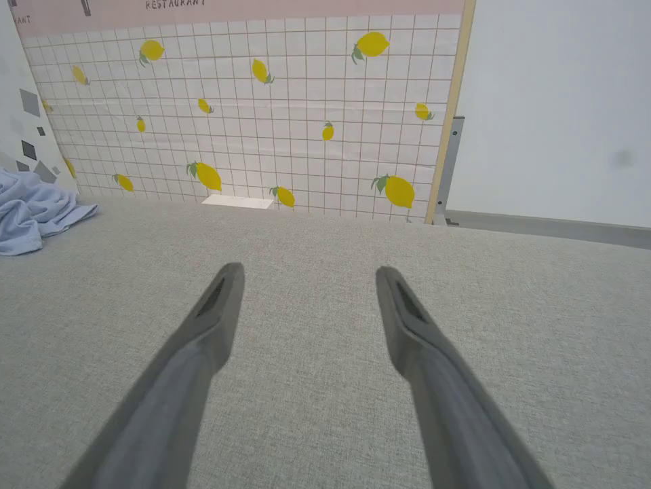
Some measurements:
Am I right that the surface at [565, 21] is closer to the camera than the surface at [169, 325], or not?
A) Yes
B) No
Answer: B)
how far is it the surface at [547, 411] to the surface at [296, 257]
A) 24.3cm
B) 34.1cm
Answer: A)
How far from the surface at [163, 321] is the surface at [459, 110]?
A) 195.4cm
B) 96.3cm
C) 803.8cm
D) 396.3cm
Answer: B)
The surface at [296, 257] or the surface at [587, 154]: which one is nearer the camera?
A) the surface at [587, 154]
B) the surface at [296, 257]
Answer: B)
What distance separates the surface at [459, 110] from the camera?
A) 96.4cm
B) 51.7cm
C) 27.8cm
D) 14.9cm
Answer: A)
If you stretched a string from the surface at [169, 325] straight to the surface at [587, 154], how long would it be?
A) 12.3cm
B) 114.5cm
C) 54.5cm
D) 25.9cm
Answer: B)
